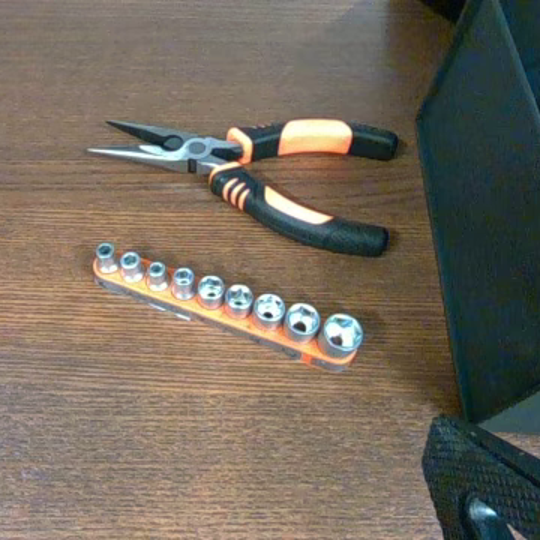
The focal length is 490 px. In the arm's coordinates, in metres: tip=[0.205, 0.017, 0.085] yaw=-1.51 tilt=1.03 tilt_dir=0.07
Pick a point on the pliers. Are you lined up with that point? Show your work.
Pliers: pixel (179, 150)
Spot straight below the gripper: (200, 510)
Error right in the picture ~ -0.012 m
Error up in the picture ~ 0.173 m
Picture right, in the arm's axes = (cos(yaw), sin(yaw)) = (cos(-1.51), sin(-1.51)) = (0.061, -0.998)
Picture up, in the arm's axes = (-sin(yaw), cos(yaw)) = (0.998, 0.061)
Move = error right * picture right + error up * picture up = -0.012 * (0.061, -0.998) + 0.173 * (0.998, 0.061) = (0.172, 0.023) m
Goal = tip + move = (0.205, 0.017) + (0.172, 0.023) = (0.377, 0.040) m
Length of the move = sqrt(0.172**2 + 0.023**2) = 0.174 m
Lined up (within 0.02 m)? 0.174 >= 0.02, so no
